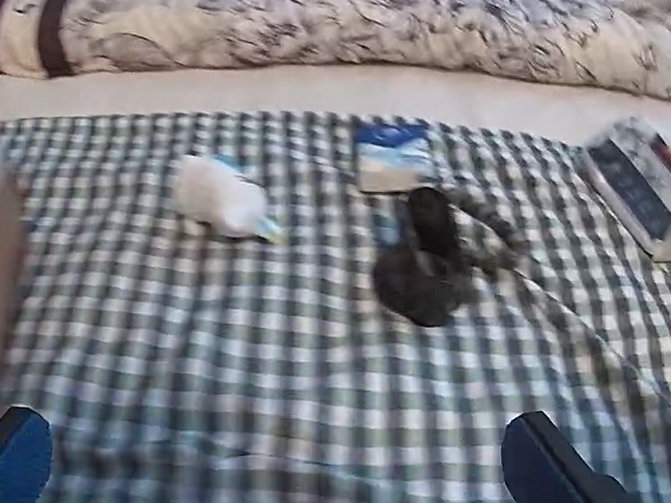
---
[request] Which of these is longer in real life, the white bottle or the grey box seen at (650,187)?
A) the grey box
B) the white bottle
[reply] A
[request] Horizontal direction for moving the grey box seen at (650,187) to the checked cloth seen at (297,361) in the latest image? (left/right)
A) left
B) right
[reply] A
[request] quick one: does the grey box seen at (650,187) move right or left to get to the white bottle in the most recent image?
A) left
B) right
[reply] A
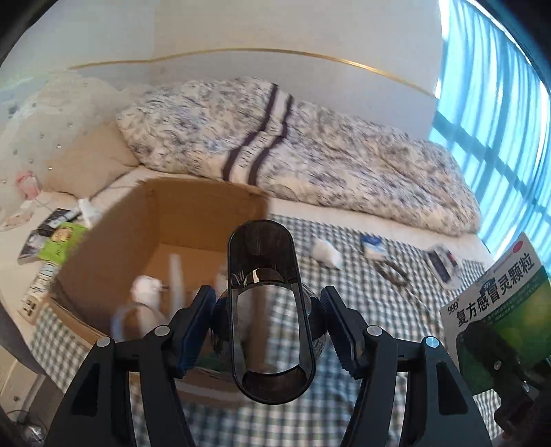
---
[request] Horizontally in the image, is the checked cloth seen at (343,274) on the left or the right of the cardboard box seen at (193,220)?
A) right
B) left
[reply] A
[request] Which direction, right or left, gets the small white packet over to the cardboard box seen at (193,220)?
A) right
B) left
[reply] B
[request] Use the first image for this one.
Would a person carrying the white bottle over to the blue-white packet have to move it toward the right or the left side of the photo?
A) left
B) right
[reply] B
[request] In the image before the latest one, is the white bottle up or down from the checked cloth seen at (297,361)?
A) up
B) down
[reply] A
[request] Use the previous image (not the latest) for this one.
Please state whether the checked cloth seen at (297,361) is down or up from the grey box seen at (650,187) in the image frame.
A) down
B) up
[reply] A
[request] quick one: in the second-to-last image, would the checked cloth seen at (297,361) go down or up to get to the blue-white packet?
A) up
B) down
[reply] A
